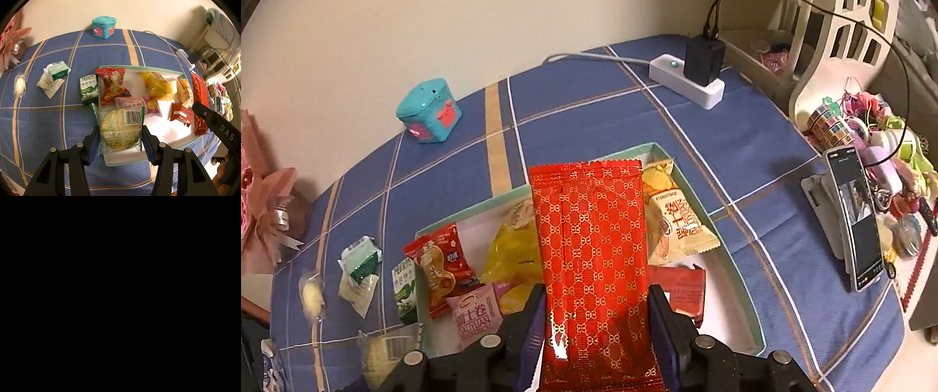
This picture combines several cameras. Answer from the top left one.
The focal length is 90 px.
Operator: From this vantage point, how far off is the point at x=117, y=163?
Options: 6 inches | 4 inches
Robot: 6 inches
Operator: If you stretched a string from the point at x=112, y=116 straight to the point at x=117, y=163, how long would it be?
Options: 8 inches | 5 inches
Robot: 5 inches
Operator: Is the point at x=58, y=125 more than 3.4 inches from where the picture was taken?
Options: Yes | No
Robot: Yes
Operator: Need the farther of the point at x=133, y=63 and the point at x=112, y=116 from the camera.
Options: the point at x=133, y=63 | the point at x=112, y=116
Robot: the point at x=133, y=63
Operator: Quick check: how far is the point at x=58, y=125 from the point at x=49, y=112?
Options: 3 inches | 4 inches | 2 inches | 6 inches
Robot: 2 inches
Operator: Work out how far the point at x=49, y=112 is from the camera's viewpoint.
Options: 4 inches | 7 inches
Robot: 7 inches
